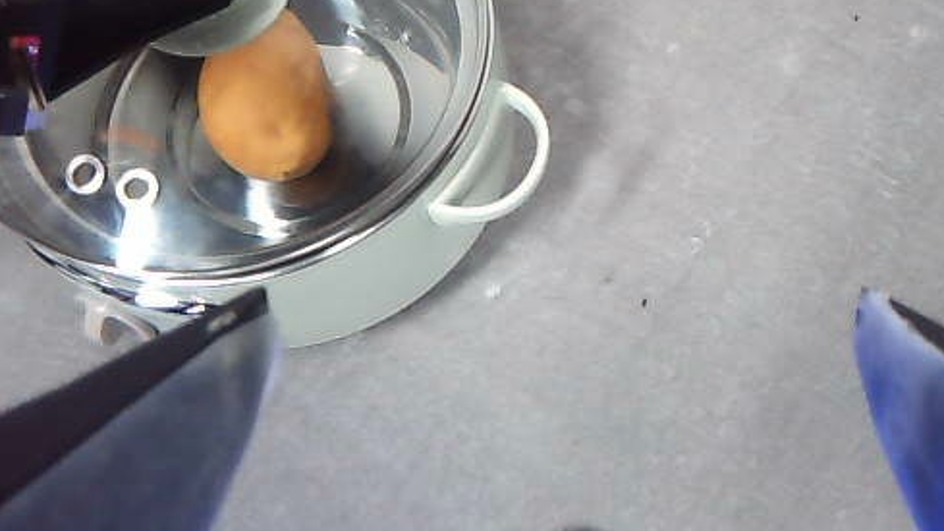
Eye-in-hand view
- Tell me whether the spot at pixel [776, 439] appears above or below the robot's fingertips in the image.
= below
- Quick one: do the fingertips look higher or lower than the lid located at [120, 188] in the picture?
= lower
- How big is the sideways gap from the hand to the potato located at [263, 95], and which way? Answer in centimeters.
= 14.6 left
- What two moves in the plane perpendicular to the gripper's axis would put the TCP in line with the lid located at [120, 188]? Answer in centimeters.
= 21.3 left, then 10.0 down
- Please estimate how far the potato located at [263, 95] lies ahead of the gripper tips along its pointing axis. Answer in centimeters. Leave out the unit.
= 28.7
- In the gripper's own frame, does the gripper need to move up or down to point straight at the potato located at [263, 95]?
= down
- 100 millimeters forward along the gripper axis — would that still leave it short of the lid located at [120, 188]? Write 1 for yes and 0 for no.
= 1
